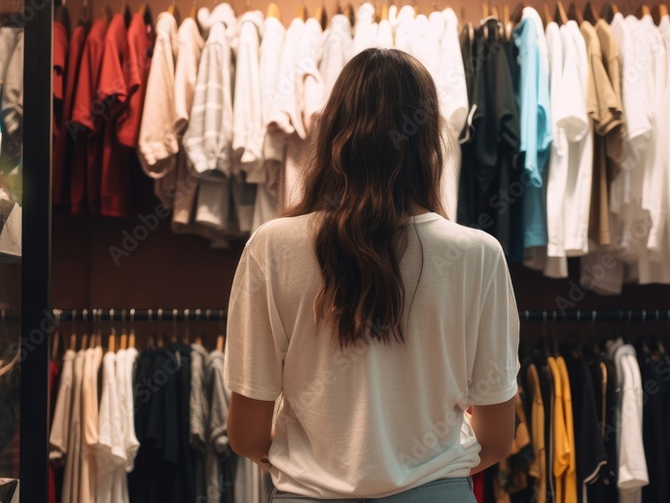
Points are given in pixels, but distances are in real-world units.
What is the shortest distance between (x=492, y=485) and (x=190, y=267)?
1.54 m

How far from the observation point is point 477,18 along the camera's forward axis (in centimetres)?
388

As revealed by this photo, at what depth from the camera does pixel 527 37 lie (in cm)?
338

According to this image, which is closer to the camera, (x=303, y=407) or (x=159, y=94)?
(x=303, y=407)

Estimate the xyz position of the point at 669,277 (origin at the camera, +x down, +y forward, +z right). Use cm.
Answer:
(10, 341, 123)

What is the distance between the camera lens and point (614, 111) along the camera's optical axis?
10.8 ft

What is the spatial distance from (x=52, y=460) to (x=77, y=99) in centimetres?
128

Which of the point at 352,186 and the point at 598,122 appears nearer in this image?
the point at 352,186

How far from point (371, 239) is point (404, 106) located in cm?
23

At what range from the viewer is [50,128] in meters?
1.62

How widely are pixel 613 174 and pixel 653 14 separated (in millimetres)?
754

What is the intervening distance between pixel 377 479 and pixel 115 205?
7.84ft

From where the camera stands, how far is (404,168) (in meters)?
1.50

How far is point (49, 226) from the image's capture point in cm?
163

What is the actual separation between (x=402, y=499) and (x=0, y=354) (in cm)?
70

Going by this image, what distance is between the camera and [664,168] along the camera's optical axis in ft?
11.0

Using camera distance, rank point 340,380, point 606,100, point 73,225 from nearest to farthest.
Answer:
1. point 340,380
2. point 606,100
3. point 73,225

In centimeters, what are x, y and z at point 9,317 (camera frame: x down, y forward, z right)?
(11, 159, -54)

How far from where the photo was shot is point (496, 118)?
3290 mm

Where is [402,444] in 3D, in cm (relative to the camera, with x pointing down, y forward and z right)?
(30, 147, 10)

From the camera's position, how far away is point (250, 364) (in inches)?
59.9

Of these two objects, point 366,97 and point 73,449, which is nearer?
point 366,97

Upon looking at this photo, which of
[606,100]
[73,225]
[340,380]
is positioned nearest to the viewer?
[340,380]
